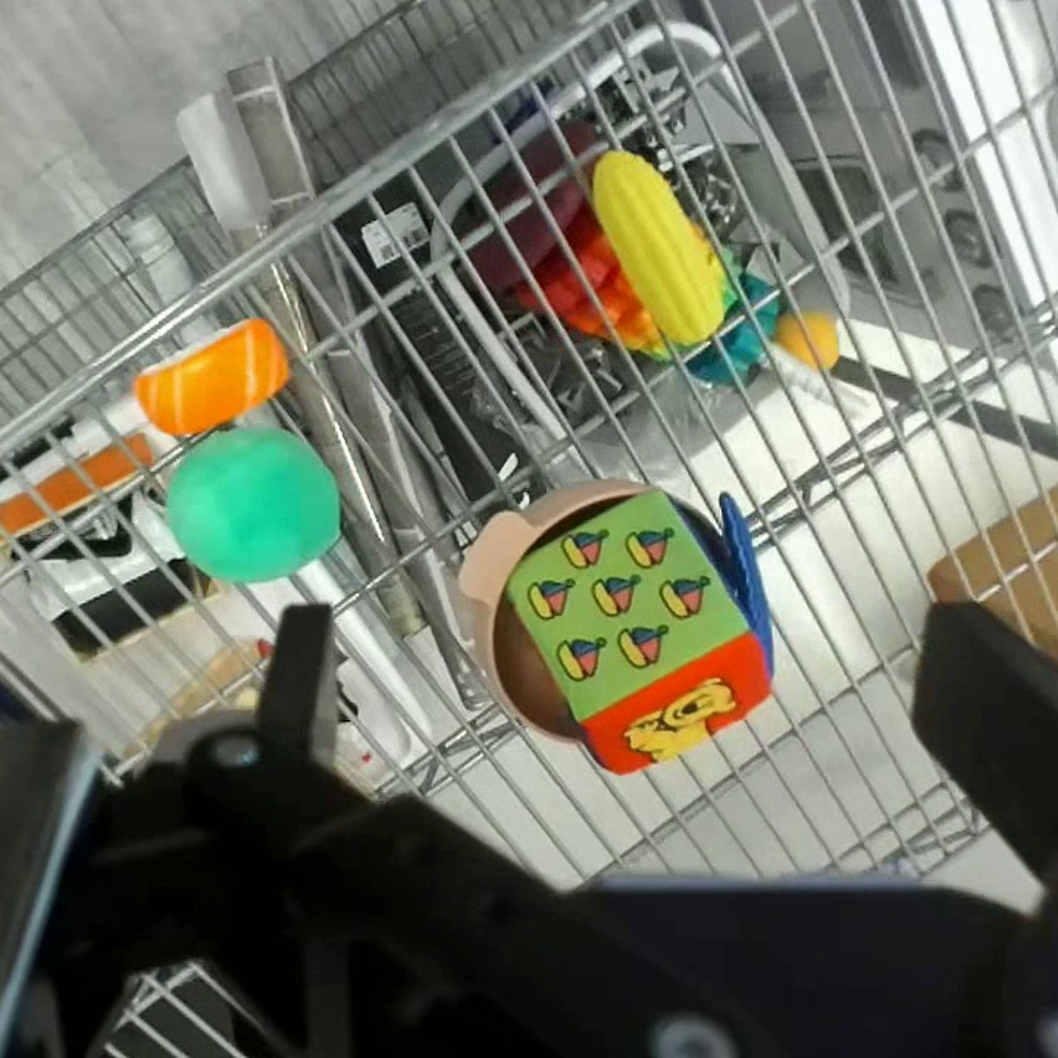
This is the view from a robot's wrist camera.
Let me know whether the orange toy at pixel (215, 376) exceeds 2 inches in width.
No
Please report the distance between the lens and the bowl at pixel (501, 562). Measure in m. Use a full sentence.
From the lens, the bowl at pixel (501, 562) is about 0.45 meters away.
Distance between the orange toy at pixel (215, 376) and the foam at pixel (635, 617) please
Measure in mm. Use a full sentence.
As the crow flies, the orange toy at pixel (215, 376) to the foam at pixel (635, 617) is 190 millimeters.
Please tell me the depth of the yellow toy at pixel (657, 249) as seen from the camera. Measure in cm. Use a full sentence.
Measured from the camera, the yellow toy at pixel (657, 249) is 45 centimeters away.
